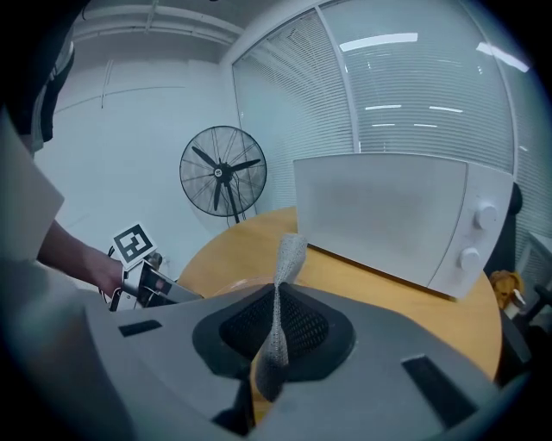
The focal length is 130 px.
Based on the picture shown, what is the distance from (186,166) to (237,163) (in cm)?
43.7

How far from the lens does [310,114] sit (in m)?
0.74

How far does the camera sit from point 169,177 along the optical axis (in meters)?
0.97

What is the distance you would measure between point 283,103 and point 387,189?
42.83 inches

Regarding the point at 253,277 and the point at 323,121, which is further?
the point at 323,121

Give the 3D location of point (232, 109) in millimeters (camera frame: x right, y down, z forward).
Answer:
(-485, -1214, 1123)

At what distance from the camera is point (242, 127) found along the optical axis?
3.863 feet

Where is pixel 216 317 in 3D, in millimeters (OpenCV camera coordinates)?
(-30, 48, 53)

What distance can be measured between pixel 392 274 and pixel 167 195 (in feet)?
5.03

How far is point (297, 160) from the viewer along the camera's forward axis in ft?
1.00

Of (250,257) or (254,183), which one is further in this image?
(254,183)

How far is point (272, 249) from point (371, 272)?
0.29 metres

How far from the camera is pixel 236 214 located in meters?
1.15

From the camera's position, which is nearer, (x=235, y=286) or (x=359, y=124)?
(x=235, y=286)

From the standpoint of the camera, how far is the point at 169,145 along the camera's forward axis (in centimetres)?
89.2

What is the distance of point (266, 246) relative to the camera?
1.451 ft

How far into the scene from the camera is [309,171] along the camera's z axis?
0.29 meters

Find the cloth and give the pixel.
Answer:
(279, 319)
